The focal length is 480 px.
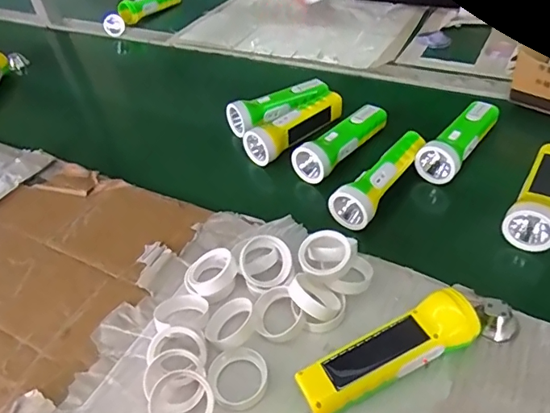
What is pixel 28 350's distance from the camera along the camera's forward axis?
473 millimetres

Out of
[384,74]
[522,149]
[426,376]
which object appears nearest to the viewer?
[426,376]

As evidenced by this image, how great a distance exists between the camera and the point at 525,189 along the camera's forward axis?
514 millimetres

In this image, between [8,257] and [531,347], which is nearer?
[531,347]

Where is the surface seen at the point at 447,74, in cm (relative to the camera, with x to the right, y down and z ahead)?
(25.9, -19.8, 71.8)

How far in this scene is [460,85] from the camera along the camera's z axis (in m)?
0.701

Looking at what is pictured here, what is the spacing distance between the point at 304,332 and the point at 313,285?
46 mm

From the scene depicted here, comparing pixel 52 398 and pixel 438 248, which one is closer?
pixel 52 398

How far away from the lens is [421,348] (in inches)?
15.73

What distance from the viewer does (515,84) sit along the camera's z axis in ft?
2.034

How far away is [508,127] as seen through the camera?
0.653 meters

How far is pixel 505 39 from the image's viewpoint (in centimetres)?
74.4

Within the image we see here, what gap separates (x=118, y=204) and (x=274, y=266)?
0.239 metres

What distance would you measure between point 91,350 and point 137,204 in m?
0.196

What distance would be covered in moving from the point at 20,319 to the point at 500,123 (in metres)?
0.643

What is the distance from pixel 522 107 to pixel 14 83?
84.3 cm

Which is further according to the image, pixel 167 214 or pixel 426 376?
pixel 167 214

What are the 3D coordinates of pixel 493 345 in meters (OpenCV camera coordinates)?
(0.192, 0.122, 0.422)

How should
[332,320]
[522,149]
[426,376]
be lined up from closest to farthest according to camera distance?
[426,376]
[332,320]
[522,149]

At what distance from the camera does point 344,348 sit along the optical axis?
1.339 feet

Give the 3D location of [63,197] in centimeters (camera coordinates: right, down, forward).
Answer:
(-27.9, -1.2, 63.0)

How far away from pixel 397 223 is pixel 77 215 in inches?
15.88

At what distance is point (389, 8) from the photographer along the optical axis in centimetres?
87.6
